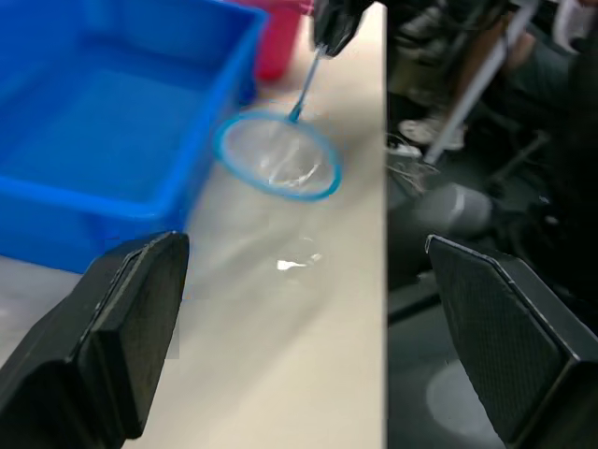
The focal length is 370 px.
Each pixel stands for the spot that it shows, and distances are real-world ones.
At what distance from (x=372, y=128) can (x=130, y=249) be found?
38.5 cm

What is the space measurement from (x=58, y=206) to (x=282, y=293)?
0.470 ft

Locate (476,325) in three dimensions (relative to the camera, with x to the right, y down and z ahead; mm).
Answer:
(38, 22, 76)

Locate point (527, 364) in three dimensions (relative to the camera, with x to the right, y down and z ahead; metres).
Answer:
(0.040, 0.025, 0.062)

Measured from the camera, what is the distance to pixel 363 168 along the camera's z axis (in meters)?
0.36

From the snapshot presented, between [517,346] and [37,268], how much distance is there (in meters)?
0.24

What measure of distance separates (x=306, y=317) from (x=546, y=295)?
187 millimetres

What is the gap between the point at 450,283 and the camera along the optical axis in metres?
0.09

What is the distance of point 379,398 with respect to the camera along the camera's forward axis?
0.706 feet

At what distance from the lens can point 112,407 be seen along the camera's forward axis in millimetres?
62

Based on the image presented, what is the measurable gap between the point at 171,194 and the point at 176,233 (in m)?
0.08

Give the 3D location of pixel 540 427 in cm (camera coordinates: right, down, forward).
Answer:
(4.2, 3.5, 6.1)

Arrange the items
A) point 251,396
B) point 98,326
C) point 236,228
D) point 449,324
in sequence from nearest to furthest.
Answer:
1. point 98,326
2. point 449,324
3. point 251,396
4. point 236,228

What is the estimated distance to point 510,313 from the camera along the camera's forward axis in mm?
67

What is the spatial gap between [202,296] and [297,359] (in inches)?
2.87

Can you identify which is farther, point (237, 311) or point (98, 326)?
point (237, 311)

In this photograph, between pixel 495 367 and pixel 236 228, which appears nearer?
pixel 495 367

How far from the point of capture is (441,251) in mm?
95

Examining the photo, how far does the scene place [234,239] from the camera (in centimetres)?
27.3

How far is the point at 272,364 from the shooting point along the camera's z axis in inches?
8.51

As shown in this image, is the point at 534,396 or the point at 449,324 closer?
the point at 534,396

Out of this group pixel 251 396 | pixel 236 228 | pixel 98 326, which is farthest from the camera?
pixel 236 228

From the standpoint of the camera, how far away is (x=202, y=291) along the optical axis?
24.0 centimetres
